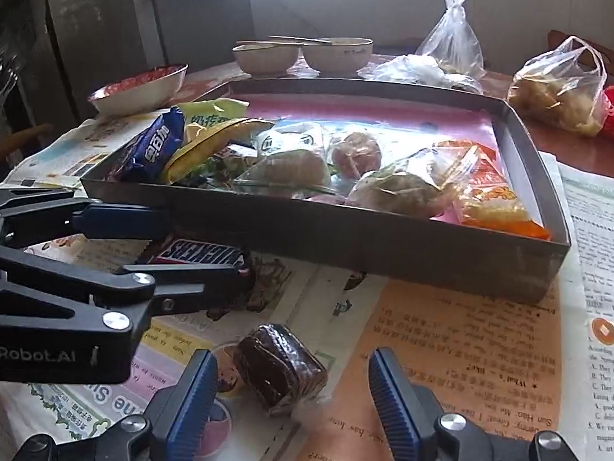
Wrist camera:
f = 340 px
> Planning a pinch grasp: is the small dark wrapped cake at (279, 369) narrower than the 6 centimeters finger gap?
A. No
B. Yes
B
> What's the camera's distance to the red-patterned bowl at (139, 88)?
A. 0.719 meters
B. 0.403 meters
B
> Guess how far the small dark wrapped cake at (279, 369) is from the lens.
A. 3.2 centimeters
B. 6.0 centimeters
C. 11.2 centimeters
C
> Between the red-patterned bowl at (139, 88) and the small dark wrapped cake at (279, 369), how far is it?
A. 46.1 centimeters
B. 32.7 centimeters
A
